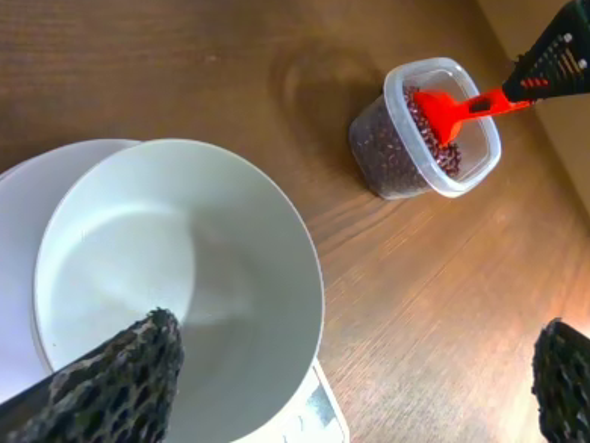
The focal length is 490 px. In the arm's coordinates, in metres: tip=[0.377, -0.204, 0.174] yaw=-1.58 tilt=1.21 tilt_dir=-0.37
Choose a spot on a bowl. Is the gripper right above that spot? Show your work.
Bowl: pixel (170, 275)
Spot straight below the gripper: (60, 430)
Error right in the picture ≈ 0.013 m
Error up in the picture ≈ 0.062 m
Picture right, in the arm's axes = (cos(yaw), sin(yaw)) = (cos(-1.58), sin(-1.58)) = (-0.009, -1.000)
Picture up, in the arm's axes = (-sin(yaw), cos(yaw)) = (1.000, -0.009)
Move = error right * picture right + error up * picture up = 0.013 * (-0.009, -1.000) + 0.062 * (1.000, -0.009) = (0.062, -0.014) m
Target = tip + move = (0.377, -0.204) + (0.062, -0.014) = (0.439, -0.218) m
Distance to move = sqrt(0.062^2 + (-0.014)^2) = 0.064 m
Lined up (within 0.02 m)? 0.064 >= 0.02, so no
